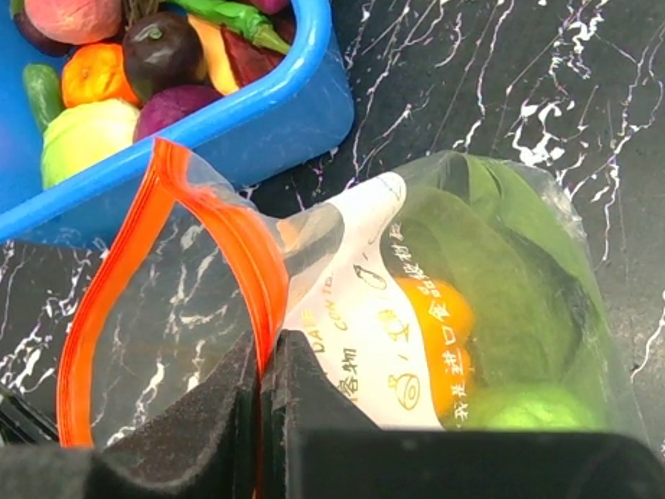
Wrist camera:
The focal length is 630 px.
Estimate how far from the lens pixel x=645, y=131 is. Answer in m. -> Roughly 0.359 m
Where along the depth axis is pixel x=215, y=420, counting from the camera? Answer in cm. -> Roughly 9.1 cm
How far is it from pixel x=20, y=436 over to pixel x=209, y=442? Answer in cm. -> Roughly 49.6 cm
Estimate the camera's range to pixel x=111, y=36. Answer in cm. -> Roughly 49.4 cm
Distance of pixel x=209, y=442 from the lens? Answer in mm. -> Roughly 82 mm
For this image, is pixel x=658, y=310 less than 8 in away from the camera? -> No
